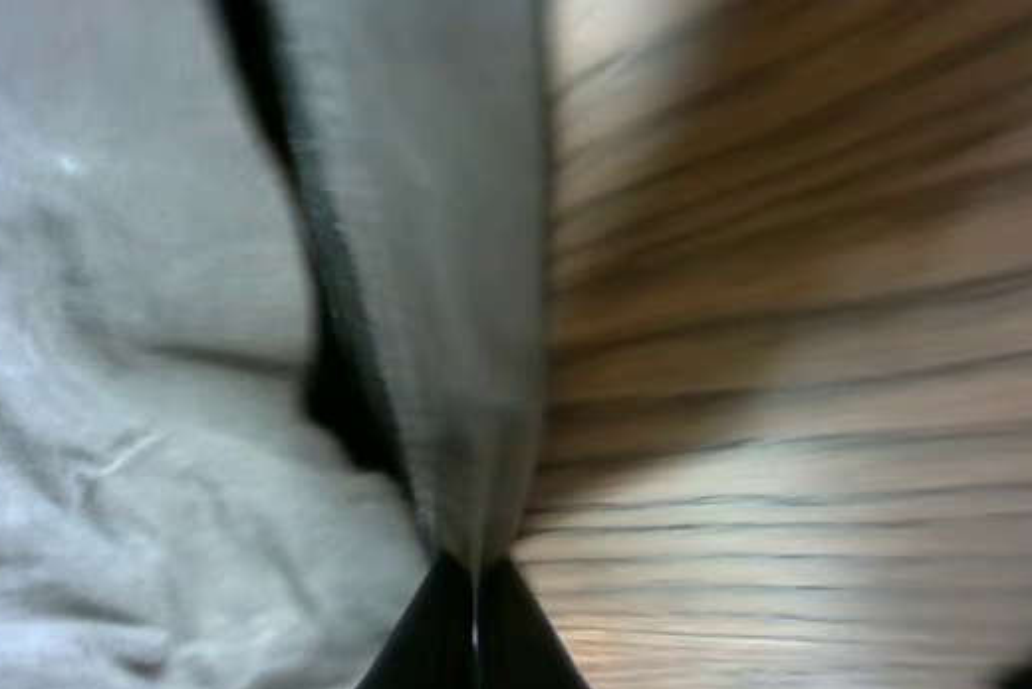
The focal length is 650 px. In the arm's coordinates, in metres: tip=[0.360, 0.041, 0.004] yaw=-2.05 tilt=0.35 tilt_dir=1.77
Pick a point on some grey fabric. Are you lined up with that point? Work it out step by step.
Grey fabric: at (243, 549)
Where the gripper would land: (486, 543)
Error right in the image: about -0.045 m
Error up in the image: about -0.014 m
Image right, in the arm's axes = (cos(yaw), sin(yaw)) = (cos(-2.05), sin(-2.05)) = (-0.461, -0.887)
Image up, in the arm's axes = (-sin(yaw), cos(yaw)) = (0.887, -0.461)
Move = error right * image right + error up * image up = -0.045 * (-0.461, -0.887) + (-0.014) * (0.887, -0.461) = (0.008, 0.046) m
Goal = tip + move = (0.360, 0.041) + (0.008, 0.046) = (0.368, 0.087) m
Length of the move = sqrt(0.008^2 + 0.046^2) = 0.047 m
Lined up (within 0.02 m)? 0.047 >= 0.02, so no
